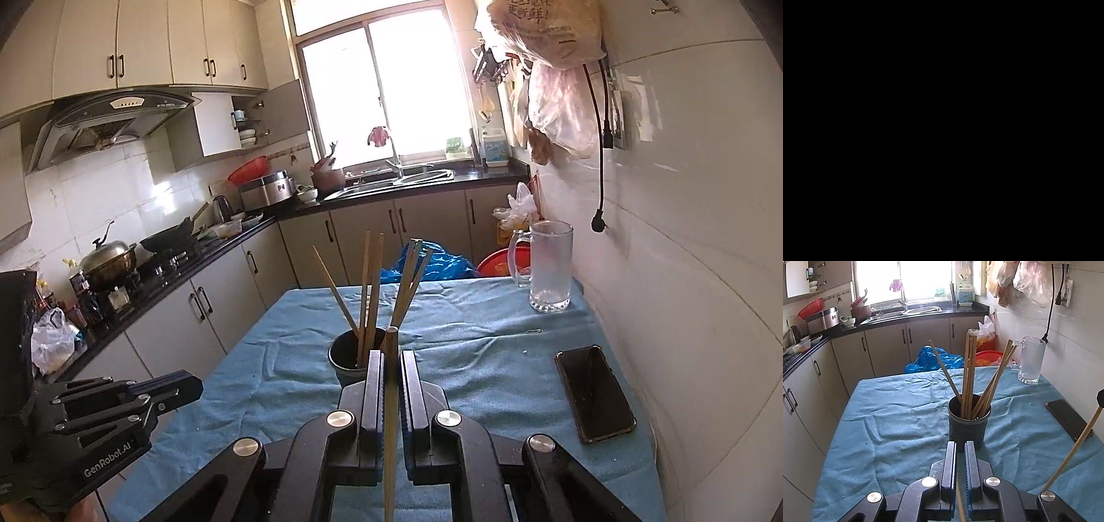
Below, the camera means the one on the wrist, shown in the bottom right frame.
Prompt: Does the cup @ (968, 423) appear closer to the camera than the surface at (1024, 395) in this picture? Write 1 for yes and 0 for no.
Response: 1

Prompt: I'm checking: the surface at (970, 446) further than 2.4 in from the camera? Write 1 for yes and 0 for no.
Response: 1

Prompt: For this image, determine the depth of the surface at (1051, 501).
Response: roughly 5.4 cm

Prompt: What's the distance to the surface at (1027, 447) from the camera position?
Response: roughly 35.1 cm

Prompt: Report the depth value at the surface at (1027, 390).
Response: roughly 53.6 cm

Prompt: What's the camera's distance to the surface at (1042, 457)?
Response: roughly 32.3 cm

